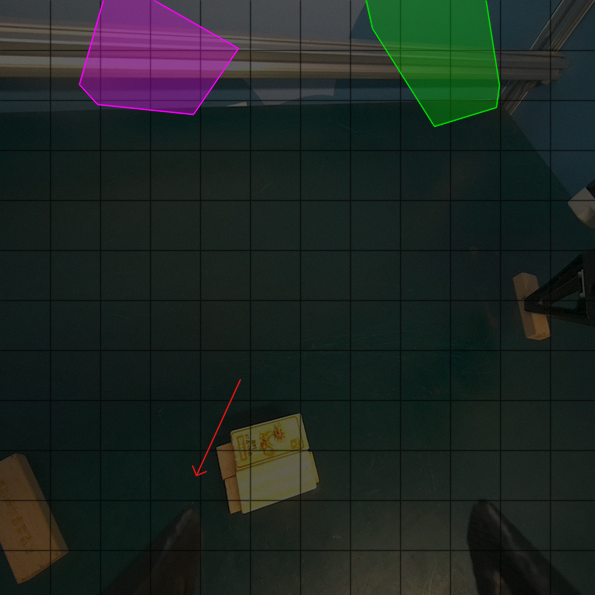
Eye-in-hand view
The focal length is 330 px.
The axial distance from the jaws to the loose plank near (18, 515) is nine centimetres.
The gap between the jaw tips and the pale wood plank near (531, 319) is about thirty-seven centimetres.
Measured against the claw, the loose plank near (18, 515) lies left.
